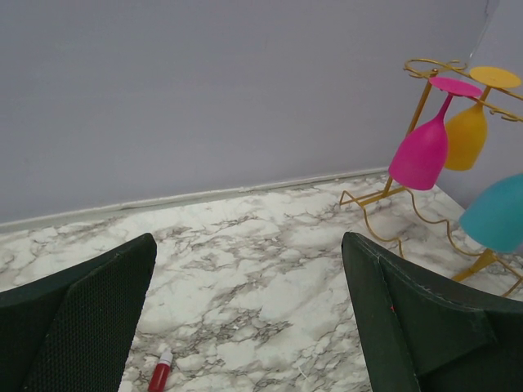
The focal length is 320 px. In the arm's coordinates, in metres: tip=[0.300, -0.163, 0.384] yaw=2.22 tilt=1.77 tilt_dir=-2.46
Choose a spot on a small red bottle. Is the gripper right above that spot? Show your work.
Small red bottle: at (162, 369)
Where the gripper would land: below the picture
Error right in the picture ~ -0.091 m
Error up in the picture ~ 0.088 m
Picture right, in the arm's axes = (cos(yaw), sin(yaw)) = (cos(2.22), sin(2.22)) = (-0.605, 0.797)
Picture up, in the arm's axes = (-sin(yaw), cos(yaw)) = (-0.797, -0.605)
Move = error right * picture right + error up * picture up = -0.091 * (-0.605, 0.797) + 0.088 * (-0.797, -0.605) = (-0.015, -0.126) m
Target = tip + move = (0.300, -0.163) + (-0.015, -0.126) = (0.285, -0.289) m
Length of the move = sqrt((-0.015)**2 + (-0.126)**2) = 0.127 m
Lined up (within 0.02 m)? 0.127 >= 0.02, so no
